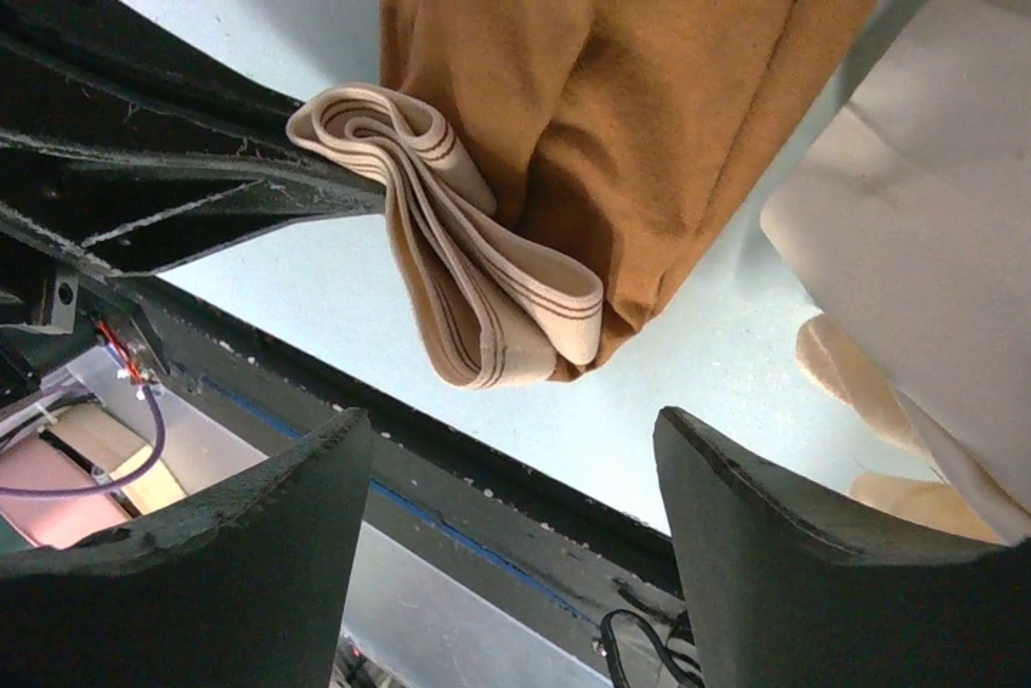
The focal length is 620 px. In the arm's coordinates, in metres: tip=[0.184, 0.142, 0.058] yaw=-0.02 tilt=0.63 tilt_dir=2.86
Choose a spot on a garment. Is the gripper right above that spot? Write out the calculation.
Garment: pixel (623, 106)
Where the gripper would land: (550, 378)
Offset right in the image ≈ 0.008 m
Offset up in the image ≈ 0.068 m
Image right, in the arm's axes = (cos(yaw), sin(yaw)) = (cos(-0.02), sin(-0.02)) = (1.000, -0.020)
Image up, in the arm's axes = (-sin(yaw), cos(yaw)) = (0.020, 1.000)
Move = offset right × image right + offset up × image up = 0.008 × (1.000, -0.020) + 0.068 × (0.020, 1.000) = (0.009, 0.068) m
Goal = tip + move = (0.184, 0.142) + (0.009, 0.068) = (0.193, 0.210) m
Distance to move = √(0.009² + 0.068²) = 0.069 m
Lined up (within 0.02 m)? 0.069 ≥ 0.02, so no
